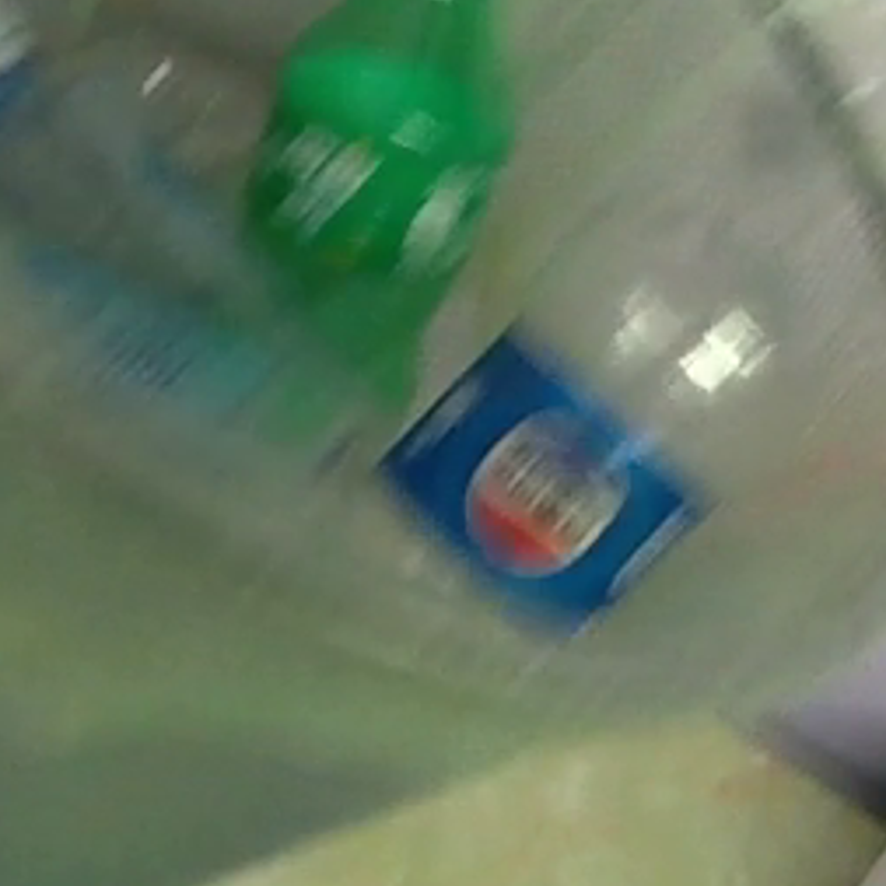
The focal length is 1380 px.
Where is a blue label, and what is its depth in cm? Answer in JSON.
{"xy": [520, 467], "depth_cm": 26.1}
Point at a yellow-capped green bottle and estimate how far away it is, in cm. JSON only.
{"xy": [386, 148], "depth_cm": 32.5}
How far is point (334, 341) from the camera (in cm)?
35.1
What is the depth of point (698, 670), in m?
0.185
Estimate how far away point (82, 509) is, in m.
0.143
